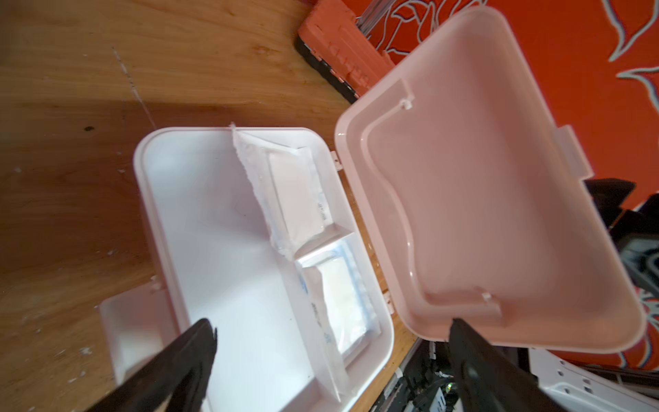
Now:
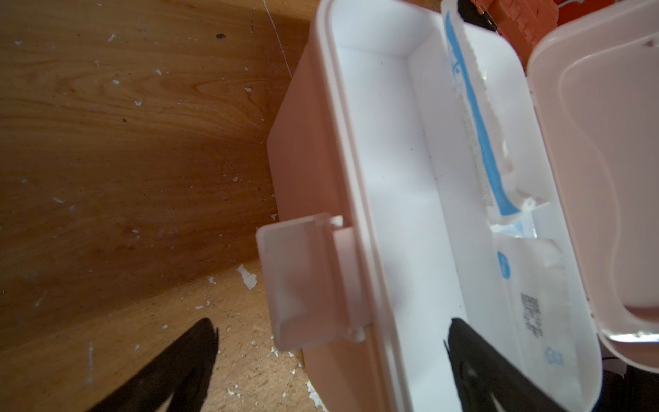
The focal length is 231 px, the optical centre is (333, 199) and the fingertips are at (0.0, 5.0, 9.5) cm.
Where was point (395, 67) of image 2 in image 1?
[227, 159]
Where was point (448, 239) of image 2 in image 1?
[279, 273]
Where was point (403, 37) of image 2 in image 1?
[223, 143]
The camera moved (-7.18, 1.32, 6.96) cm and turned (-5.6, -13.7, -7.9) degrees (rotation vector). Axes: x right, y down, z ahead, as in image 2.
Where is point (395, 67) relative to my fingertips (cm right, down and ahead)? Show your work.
In image 1: (227, 159)
Lens distortion: small
Corrected for the turn = (227, 159) rotated by (5.6, 13.7, 7.9) degrees = (294, 129)
Disparity in x = 294 - 395 = -101 px
Pixels from centre = 294 - 333 = -39 px
Depth = (focal length * move right - pixels from centre * move ahead) / disparity = (231 * (-7.18) - (-39) * 6.96) / (-101) = (-1658.58 - (-271.44)) / (-101) = -1387.14 / (-101) = 13.7 cm
Right of the camera ≈ 3.7 cm
Down from the camera ≈ -7.3 cm
From the fingertips = (right, down, depth) - fingertips = (3.7, -7.3, 13.7) - (0.0, 5.0, 9.5) = (3.7, -12.3, 4.2) cm
Between the fingers? no
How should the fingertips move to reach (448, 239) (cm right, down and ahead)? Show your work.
In image 1: (279, 273)
Lens distortion: small
Corrected for the turn = (279, 273) rotated by (5.6, 13.7, 7.9) degrees = (328, 243)
Disparity in x = 328 - 448 = -120 px
Pixels from centre = 328 - 333 = -5 px
Depth = (focal length * move right - pixels from centre * move ahead) / disparity = (231 * (-7.18) - (-5) * 6.96) / (-120) = (-1658.58 - (-34.8)) / (-120) = -1623.78 / (-120) = 13.5 cm
Right of the camera ≈ 6.8 cm
Down from the camera ≈ 2.2 cm
From the fingertips = (right, down, depth) - fingertips = (6.8, 2.2, 13.5) - (0.0, 5.0, 9.5) = (6.8, -2.8, 4.0) cm
Between the fingers? no
